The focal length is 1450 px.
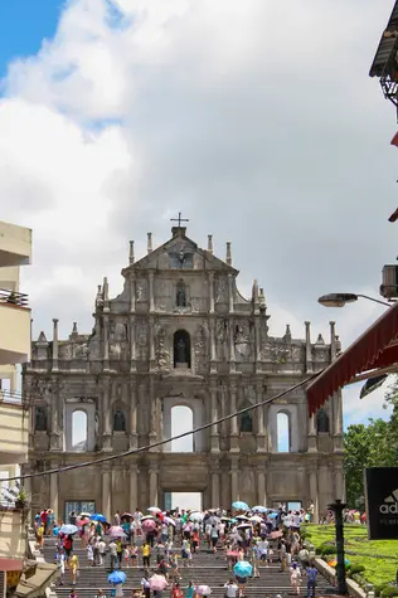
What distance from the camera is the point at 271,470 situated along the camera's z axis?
71.4m

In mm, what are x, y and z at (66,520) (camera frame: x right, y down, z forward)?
(-6370, 10628, 69154)

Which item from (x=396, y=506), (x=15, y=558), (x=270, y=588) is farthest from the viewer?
(x=270, y=588)

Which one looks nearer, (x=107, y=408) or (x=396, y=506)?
(x=396, y=506)

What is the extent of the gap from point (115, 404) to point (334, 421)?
11.1m

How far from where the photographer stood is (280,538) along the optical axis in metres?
52.7

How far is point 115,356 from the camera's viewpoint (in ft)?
237

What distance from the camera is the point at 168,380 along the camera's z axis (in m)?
72.0

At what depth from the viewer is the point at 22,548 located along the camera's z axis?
34.4m

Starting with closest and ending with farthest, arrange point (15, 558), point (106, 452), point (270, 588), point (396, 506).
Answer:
1. point (396, 506)
2. point (15, 558)
3. point (270, 588)
4. point (106, 452)

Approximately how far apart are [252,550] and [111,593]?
907 centimetres

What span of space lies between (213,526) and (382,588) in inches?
615

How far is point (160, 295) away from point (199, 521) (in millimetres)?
17409

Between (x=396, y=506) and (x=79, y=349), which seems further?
(x=79, y=349)

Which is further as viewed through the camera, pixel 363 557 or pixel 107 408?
pixel 107 408

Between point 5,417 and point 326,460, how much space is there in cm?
3893

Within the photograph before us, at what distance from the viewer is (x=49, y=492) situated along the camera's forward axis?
6935 cm

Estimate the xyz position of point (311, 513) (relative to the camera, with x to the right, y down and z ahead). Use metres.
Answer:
(5.35, 10.15, 68.52)

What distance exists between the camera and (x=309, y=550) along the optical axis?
50982 mm

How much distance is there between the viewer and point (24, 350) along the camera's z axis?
35.4 meters

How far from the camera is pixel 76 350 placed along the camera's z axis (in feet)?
237

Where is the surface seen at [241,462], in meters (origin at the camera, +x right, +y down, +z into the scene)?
(2.08, 8.06, 71.13)

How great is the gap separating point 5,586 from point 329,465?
37907 millimetres
